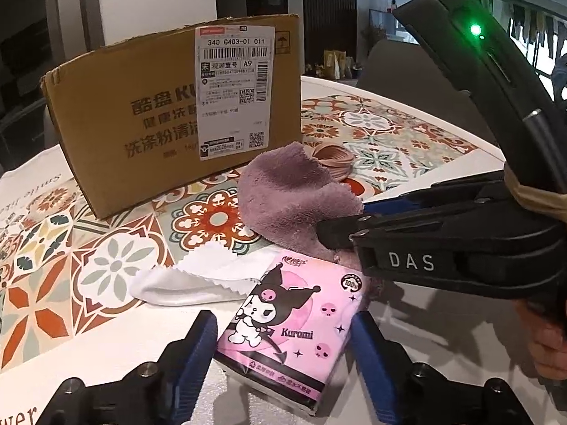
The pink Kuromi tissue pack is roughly 4.9 centimetres across.
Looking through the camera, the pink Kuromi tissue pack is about 11.2 centimetres away.
